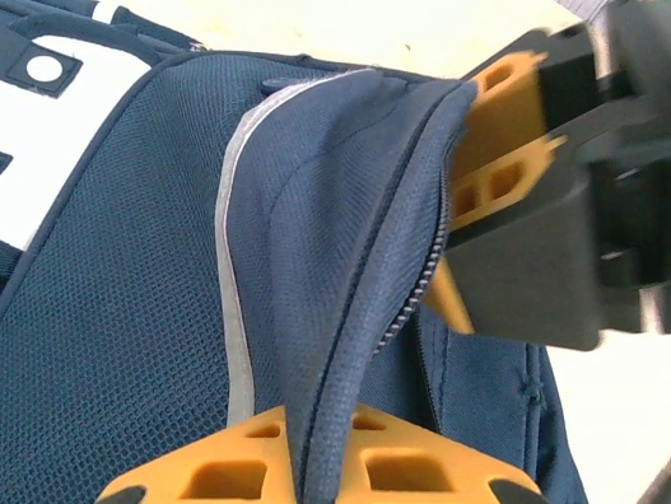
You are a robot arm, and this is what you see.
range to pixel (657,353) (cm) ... 35.1
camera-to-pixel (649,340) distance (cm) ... 35.5
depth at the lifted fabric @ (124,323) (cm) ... 16.8
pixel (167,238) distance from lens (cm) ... 18.5
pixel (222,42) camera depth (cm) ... 39.5
